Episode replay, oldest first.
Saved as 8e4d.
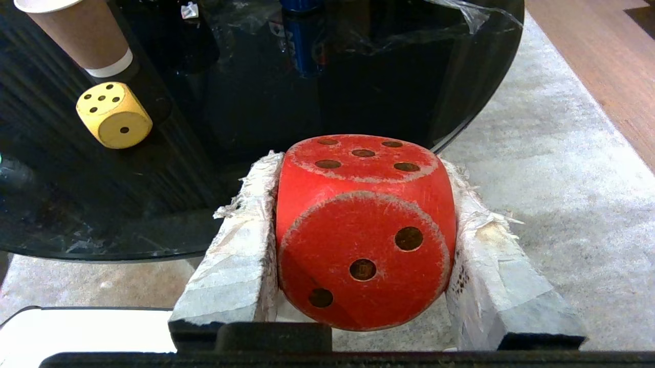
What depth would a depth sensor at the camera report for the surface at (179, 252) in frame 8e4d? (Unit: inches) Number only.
11.2
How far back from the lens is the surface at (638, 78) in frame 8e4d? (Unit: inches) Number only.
36.8
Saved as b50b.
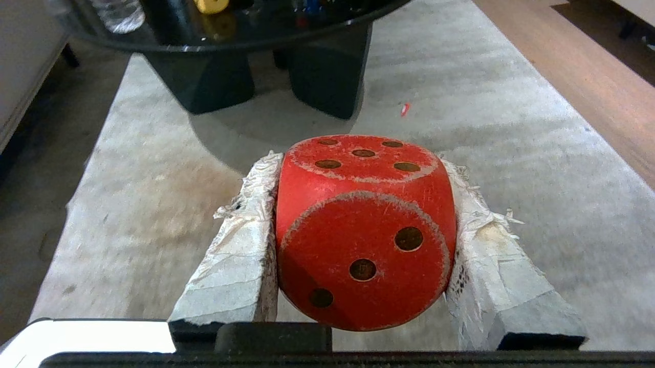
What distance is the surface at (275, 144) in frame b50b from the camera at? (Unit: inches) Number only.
39.1
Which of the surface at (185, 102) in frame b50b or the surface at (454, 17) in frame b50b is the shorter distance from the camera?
surface at (185, 102) in frame b50b
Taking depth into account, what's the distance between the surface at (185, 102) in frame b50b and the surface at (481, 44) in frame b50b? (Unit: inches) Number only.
43.7
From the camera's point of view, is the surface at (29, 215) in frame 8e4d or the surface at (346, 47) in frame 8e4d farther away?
surface at (346, 47) in frame 8e4d
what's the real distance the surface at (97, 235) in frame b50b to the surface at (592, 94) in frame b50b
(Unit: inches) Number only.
60.3
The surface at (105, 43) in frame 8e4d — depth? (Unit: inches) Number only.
15.1
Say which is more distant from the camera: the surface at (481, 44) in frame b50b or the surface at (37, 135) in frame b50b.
surface at (481, 44) in frame b50b
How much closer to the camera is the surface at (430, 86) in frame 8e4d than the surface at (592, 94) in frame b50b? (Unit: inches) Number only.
27.2
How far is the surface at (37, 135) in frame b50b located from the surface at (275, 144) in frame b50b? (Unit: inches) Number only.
32.0
